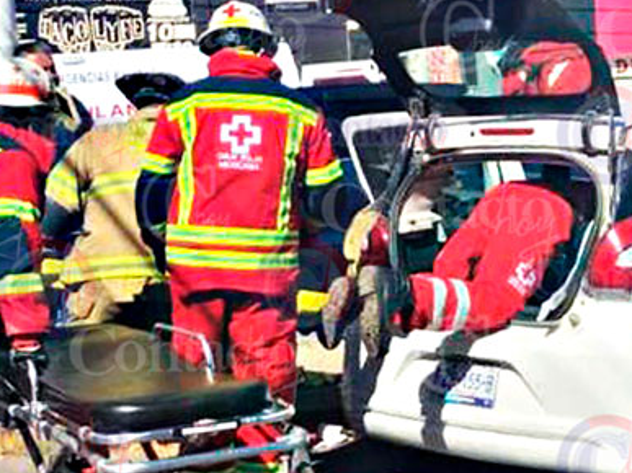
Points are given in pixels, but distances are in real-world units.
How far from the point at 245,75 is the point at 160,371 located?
1362 millimetres

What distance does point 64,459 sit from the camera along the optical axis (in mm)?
5405

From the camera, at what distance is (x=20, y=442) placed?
8475 millimetres

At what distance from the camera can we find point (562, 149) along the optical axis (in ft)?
21.3

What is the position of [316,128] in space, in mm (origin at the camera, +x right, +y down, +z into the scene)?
(1, -407, 6234)

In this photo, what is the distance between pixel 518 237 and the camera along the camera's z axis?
6.91 m

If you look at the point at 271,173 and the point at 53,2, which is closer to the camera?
the point at 271,173

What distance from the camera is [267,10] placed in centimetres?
3130

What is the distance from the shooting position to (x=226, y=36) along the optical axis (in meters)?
6.27

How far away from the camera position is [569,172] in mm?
6974

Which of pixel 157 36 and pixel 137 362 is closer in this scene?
pixel 137 362

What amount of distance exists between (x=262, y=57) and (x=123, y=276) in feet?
3.85

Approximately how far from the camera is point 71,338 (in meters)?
5.88

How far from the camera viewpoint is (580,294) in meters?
6.29

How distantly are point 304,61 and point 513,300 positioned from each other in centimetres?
2216

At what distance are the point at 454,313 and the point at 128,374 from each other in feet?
5.99

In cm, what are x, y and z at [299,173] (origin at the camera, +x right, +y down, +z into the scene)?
(-6, -24, 626)

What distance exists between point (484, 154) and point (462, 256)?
486mm

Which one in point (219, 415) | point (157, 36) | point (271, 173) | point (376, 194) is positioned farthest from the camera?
point (157, 36)

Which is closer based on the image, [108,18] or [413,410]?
[413,410]

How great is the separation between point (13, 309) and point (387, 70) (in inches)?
95.4

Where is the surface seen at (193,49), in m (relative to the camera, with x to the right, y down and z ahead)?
(-0.97, -1.49, 13.38)

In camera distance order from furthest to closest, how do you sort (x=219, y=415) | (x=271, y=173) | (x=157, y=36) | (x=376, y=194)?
(x=157, y=36) > (x=376, y=194) > (x=271, y=173) > (x=219, y=415)
